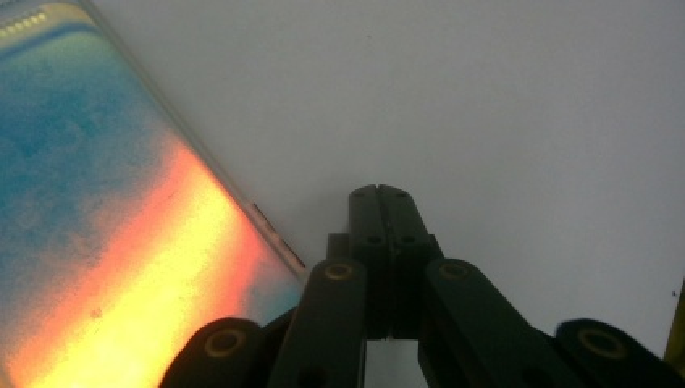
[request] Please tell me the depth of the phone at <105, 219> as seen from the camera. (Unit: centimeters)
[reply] ~9.9 centimeters
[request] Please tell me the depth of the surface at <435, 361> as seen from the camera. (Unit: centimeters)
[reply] ~6.7 centimeters
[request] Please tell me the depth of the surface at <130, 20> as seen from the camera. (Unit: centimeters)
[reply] ~11.6 centimeters
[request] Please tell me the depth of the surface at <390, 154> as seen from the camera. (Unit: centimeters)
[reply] ~12.5 centimeters
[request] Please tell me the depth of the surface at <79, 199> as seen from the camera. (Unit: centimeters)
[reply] ~9.9 centimeters
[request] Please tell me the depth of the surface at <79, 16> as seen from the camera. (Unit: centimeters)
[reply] ~11.2 centimeters
